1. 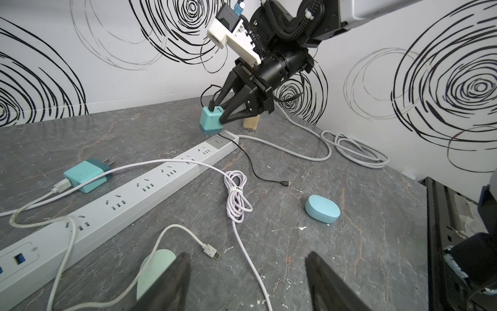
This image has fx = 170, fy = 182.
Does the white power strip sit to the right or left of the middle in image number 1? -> Left.
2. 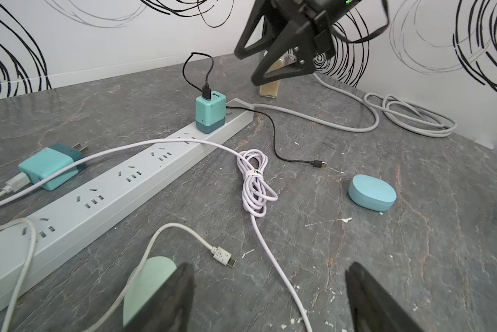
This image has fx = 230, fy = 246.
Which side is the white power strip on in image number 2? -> Left.
